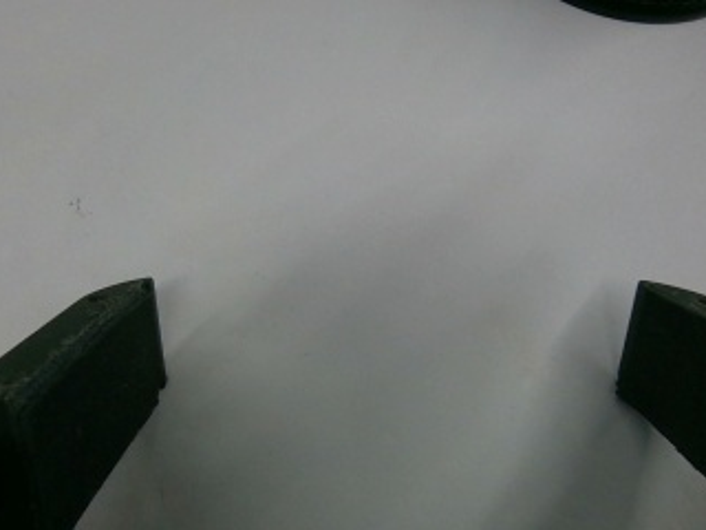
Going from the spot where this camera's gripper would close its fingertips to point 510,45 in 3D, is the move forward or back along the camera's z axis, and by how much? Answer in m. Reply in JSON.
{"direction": "forward", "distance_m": 0.029}

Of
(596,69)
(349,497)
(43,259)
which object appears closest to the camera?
(349,497)

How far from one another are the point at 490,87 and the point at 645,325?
0.270 feet

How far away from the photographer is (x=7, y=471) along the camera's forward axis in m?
0.052

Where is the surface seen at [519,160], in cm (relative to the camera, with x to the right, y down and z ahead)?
(4.3, -2.7, 12.4)

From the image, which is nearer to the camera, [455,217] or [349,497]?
[349,497]

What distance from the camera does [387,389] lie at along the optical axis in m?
0.098

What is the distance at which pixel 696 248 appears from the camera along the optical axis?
11.3 centimetres

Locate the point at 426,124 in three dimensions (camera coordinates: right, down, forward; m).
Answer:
(0.020, -0.038, 0.129)

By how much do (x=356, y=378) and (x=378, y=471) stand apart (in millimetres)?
18

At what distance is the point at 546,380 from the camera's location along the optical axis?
0.326 ft

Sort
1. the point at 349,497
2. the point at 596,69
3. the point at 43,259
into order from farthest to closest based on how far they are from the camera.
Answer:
the point at 596,69 → the point at 43,259 → the point at 349,497

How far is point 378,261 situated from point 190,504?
0.204ft

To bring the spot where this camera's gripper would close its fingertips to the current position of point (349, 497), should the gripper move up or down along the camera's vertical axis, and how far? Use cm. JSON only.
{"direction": "down", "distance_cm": 3.6}

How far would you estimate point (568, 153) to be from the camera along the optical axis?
0.410 feet

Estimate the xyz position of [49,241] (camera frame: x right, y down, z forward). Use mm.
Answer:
(-72, -6, 112)

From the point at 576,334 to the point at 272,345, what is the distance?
6.6 cm

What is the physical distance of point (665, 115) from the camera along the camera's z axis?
13.1 centimetres

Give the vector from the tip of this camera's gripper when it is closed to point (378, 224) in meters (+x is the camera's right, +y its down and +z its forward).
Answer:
(-0.003, -0.017, 0.002)

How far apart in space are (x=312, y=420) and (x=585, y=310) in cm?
6.4

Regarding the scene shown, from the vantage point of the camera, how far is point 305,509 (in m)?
0.089

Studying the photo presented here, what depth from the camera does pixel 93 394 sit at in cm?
6.5

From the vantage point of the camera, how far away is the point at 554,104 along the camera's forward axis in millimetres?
132

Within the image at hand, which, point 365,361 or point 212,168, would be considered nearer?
point 365,361

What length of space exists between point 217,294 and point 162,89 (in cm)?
6.6

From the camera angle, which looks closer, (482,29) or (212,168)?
(212,168)

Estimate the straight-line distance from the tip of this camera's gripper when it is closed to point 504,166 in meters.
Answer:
0.045
